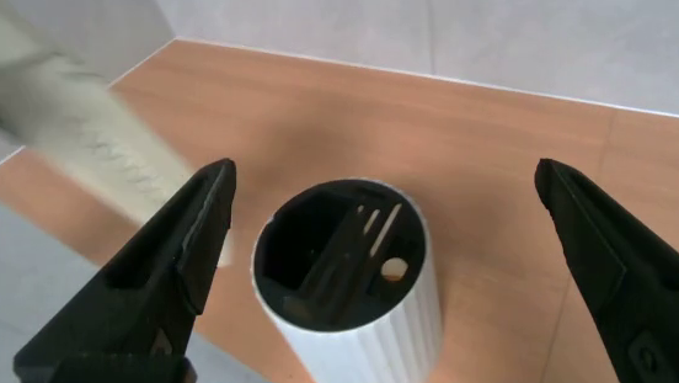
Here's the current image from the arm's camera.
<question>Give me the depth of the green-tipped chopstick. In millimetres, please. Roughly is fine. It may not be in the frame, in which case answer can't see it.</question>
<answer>can't see it</answer>
<question>camera to the holder longer than camera to the spot at pixel <511, 308>? It may not be in the frame, in which case answer can't see it.</question>
<answer>Nope.</answer>
